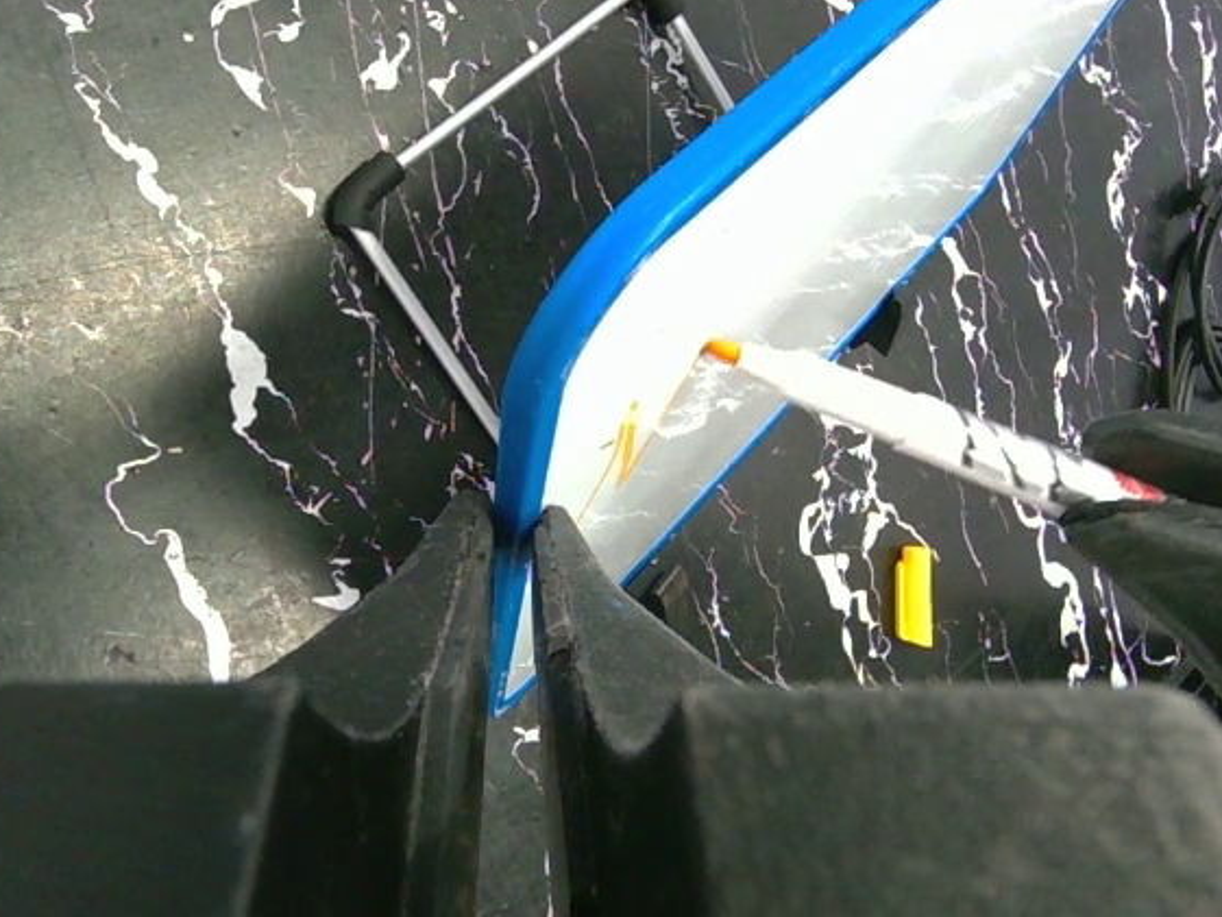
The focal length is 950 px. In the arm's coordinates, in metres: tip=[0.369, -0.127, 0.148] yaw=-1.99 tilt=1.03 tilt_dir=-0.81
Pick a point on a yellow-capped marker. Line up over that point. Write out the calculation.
Yellow-capped marker: at (918, 558)
Where the gripper would land: (260, 483)
Offset right in the image ≈ 0.279 m
Offset up in the image ≈ -0.038 m
Image right, in the arm's axes = (cos(yaw), sin(yaw)) = (cos(-1.99), sin(-1.99)) = (-0.407, -0.913)
Image up, in the arm's axes = (-sin(yaw), cos(yaw)) = (0.913, -0.407)
Move = offset right * image right + offset up * image up = 0.279 * (-0.407, -0.913) + (-0.038) * (0.913, -0.407) = (-0.148, -0.239) m
Target = tip + move = (0.369, -0.127) + (-0.148, -0.239) = (0.221, -0.366) m
Distance to move = sqrt((-0.148)^2 + (-0.239)^2) = 0.281 m
Already lined up (within 0.02 m)? 0.281 >= 0.02, so no
